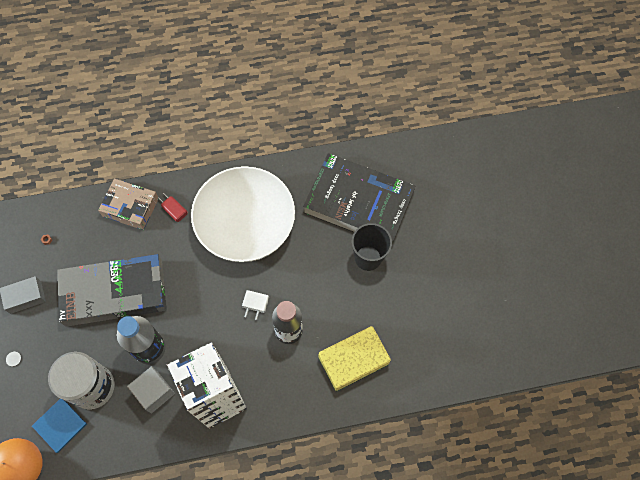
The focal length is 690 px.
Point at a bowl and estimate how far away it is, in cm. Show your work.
Position in the image: (243, 214)
Endpoints: (191, 214), (294, 214)
Apparent size = 294 − 191 = 103 px
Real size ≈ 18.2 cm
Distance = focal length × real size / apparent size = 690 × 18.2 / 103 = 121.9 cm
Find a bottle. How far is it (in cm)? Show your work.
Position in the image: (140, 339)
Endpoints: (128, 351), (152, 327)
Apparent size = √((152 − 128)² + (351 − 327)²) = 34 px
Real size ≈ 5.3 cm
Distance = focal length × real size / apparent size = 690 × 5.3 / 34 = 107.6 cm
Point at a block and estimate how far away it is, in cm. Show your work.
Position in the image: (151, 390)
Endpoints: (140, 376), (162, 403)
Apparent size = √((162 − 140)² + (403 − 376)²) = 35 px
Real size ≈ 5.7 cm
Distance = focal length × real size / apparent size = 690 × 5.7 / 35 = 112.4 cm
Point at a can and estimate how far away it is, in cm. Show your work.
Position in the image: (81, 380)
Endpoints: (70, 402), (92, 358)
Apparent size = √((92 − 70)² + (402 − 358)²) = 49 px
Real size ≈ 7.1 cm
Distance = focal length × real size / apparent size = 690 × 7.1 / 49 = 100.0 cm
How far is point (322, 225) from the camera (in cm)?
126.6
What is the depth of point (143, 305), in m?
1.170
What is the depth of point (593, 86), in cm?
246.2
